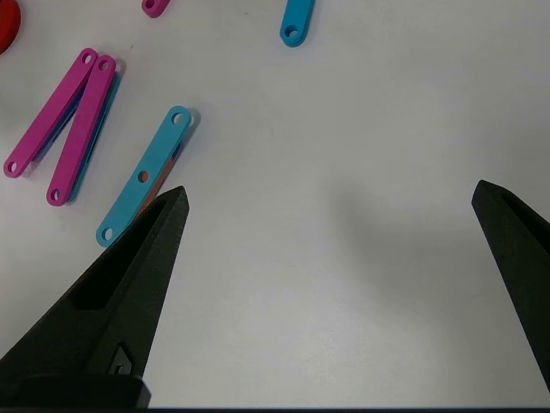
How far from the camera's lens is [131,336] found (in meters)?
0.086

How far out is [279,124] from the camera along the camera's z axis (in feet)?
0.871

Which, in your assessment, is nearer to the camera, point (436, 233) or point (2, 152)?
point (436, 233)

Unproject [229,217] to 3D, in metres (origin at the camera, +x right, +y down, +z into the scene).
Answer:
(-0.031, 0.008, 0.265)

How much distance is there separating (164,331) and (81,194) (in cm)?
13.5

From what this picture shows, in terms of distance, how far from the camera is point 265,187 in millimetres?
260

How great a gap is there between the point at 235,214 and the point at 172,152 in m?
0.068

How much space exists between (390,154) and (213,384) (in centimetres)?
19.0

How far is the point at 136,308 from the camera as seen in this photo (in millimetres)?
89

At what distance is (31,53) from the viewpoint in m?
0.365

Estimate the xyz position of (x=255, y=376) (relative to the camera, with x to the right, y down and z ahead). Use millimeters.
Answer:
(-12, 109, 239)

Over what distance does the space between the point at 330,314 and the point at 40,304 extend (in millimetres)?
236

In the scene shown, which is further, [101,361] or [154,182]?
[154,182]

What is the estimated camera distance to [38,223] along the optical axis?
0.325 m

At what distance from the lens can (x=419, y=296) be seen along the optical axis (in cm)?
21.5

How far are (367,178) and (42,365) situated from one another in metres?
0.202

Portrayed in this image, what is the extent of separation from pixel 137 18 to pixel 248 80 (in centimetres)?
12.8

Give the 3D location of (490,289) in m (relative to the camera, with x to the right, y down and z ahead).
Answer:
(0.123, 0.047, 0.203)

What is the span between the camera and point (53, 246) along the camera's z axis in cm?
31.5

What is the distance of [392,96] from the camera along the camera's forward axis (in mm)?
242

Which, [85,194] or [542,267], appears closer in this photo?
[542,267]

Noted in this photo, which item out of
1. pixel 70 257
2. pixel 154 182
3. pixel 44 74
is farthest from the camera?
pixel 44 74

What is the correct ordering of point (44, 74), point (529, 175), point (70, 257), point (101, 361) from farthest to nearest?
point (44, 74)
point (70, 257)
point (529, 175)
point (101, 361)
